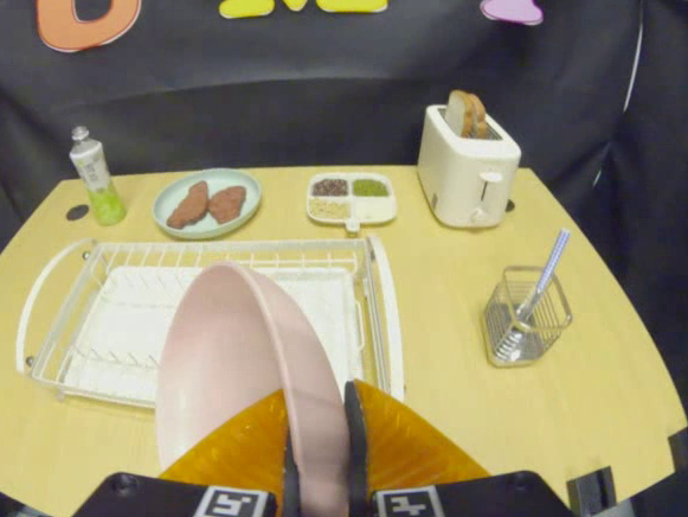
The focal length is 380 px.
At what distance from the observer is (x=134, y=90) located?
2.297 feet

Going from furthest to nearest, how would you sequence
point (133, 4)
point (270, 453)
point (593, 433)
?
point (133, 4), point (593, 433), point (270, 453)

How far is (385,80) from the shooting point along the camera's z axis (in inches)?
30.03

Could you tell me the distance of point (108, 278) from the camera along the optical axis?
0.514 meters

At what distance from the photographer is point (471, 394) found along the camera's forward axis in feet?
1.365

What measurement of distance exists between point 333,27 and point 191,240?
1.887ft

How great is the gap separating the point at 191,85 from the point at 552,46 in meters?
0.882

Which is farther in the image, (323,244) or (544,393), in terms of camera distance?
(323,244)

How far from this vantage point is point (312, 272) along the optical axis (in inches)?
21.71

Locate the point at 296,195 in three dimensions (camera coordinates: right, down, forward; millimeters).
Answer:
(-92, -141, 732)

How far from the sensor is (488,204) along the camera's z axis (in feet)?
2.004

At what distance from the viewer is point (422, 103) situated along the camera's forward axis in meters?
0.813

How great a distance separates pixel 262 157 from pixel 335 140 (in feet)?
0.601

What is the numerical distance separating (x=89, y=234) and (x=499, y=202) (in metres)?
0.771

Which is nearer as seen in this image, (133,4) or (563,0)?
(133,4)

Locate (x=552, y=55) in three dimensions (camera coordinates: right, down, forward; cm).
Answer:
(53.2, -56.8, 71.2)

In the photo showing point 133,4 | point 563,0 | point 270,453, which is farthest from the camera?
point 563,0

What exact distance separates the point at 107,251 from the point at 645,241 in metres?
1.202

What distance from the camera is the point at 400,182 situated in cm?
79.2

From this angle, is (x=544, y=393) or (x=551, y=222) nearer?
(x=544, y=393)

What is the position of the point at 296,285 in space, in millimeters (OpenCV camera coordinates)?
(-67, 44, 539)

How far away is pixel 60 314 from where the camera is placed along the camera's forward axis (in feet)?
1.299

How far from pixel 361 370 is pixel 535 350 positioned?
0.222 metres
